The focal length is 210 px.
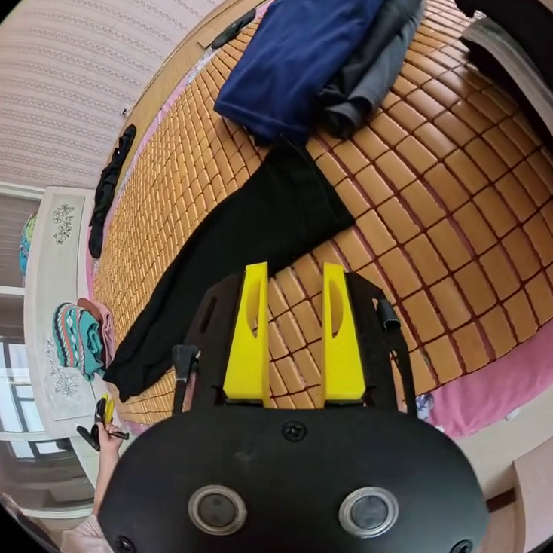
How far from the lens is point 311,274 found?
20.4 cm

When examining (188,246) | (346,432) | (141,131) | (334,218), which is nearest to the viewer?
(346,432)

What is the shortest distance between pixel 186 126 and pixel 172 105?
24.9 cm

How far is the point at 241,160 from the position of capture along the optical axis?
0.28 metres

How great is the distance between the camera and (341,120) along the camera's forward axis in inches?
6.54

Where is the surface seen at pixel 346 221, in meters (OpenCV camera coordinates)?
(0.063, -0.050, 0.180)

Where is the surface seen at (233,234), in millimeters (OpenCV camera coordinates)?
(-55, -53, 266)

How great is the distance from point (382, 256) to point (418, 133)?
12.3 cm

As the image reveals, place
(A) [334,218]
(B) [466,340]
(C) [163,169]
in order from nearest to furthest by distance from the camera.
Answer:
(B) [466,340]
(A) [334,218]
(C) [163,169]

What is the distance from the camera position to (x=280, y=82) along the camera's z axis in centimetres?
16.8

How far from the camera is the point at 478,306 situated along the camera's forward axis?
114 millimetres

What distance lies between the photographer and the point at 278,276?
0.23m

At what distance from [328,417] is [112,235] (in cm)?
105.9

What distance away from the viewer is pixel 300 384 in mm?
210

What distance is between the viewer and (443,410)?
125mm

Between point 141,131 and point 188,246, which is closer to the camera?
point 188,246

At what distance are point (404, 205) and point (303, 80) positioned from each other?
0.16 meters

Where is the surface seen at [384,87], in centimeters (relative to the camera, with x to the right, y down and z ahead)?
(10.4, -18.9, 14.1)

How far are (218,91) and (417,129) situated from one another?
1.407 ft

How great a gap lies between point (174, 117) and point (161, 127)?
9.7 centimetres

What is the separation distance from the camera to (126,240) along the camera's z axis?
61.5 cm
